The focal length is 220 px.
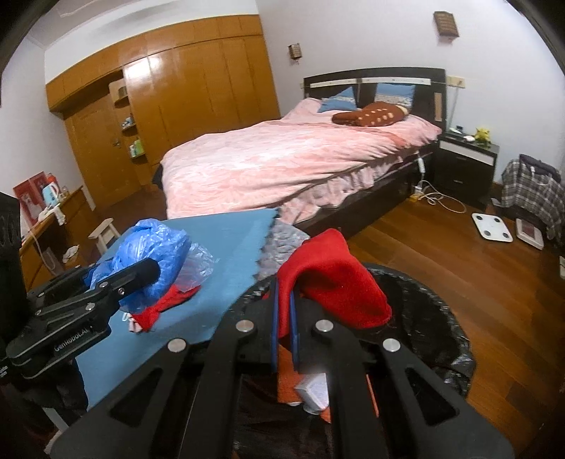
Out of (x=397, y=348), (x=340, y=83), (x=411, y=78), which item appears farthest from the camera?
(x=340, y=83)

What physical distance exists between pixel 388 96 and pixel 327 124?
71.5 centimetres

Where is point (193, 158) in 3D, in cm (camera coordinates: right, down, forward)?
(-54.6, -44.4, 118.3)

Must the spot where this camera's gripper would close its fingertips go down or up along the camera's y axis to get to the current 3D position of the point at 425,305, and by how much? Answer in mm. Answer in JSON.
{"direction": "down", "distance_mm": 76}

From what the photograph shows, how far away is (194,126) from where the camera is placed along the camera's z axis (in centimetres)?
275.9

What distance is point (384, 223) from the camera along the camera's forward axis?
1223 mm

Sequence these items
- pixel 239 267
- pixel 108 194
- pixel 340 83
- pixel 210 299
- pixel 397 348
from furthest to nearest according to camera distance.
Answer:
1. pixel 108 194
2. pixel 340 83
3. pixel 239 267
4. pixel 210 299
5. pixel 397 348

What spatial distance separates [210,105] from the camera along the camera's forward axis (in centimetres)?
272.7

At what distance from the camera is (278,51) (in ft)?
8.297

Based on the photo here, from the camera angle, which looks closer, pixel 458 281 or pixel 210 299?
pixel 210 299

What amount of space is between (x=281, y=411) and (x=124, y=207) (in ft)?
11.190

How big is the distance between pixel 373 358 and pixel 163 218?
2281 mm

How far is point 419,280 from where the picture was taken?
84.3cm

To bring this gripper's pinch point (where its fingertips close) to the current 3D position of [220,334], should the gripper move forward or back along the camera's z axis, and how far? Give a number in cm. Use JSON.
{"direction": "back", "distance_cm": 5.6}

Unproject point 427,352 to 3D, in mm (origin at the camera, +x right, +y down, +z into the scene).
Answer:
(217, 183, 235)

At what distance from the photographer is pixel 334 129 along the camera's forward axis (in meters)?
1.290

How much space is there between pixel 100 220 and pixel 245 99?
2996mm

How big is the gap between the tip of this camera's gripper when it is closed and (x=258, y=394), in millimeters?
237

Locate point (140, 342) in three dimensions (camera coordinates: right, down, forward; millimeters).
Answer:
(-253, 195, 283)

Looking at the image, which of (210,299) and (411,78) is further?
(411,78)

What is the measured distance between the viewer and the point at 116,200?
9.468 ft

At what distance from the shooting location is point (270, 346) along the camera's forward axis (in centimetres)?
7.3

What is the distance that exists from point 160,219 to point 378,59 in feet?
9.053

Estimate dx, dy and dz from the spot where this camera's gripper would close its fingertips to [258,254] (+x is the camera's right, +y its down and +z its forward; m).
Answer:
(-0.052, 0.011, 0.313)

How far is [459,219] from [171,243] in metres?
1.589

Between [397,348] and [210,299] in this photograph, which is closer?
[397,348]

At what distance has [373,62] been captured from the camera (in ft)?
5.098
